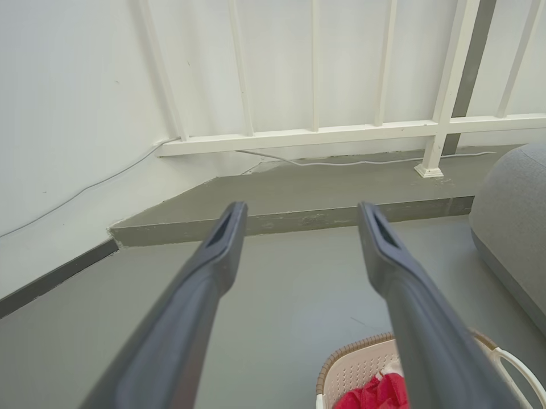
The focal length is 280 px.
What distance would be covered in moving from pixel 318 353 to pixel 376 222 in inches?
21.51

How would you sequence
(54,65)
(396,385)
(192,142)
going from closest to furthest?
(396,385) → (54,65) → (192,142)

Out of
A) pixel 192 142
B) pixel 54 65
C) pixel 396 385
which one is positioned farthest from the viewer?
pixel 192 142

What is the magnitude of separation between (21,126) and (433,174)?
1.096 metres

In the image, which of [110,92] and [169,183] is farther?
[169,183]

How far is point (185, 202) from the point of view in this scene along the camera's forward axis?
0.886 m

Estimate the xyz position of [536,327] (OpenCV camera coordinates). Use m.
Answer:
(0.539, 0.255, 0.521)

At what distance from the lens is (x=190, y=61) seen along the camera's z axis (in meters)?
0.775

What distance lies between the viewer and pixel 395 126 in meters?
0.795

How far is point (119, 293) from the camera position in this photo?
71.8cm

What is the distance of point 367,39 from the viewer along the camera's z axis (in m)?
0.860

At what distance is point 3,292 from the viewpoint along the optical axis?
26.71 inches

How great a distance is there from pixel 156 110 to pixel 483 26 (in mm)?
1032

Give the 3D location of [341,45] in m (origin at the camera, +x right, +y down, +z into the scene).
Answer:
(0.222, -0.519, 0.872)

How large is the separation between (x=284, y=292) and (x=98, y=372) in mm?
401

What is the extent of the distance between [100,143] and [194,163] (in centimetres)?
28.0

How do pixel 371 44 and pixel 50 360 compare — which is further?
pixel 371 44

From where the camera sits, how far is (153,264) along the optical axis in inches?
31.06

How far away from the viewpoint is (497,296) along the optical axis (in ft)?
1.950

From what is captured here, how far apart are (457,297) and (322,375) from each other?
41.3cm

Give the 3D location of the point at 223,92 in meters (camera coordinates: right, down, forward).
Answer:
(-0.157, -0.360, 0.889)

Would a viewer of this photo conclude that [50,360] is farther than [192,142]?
No

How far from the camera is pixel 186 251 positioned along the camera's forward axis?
81.6 centimetres
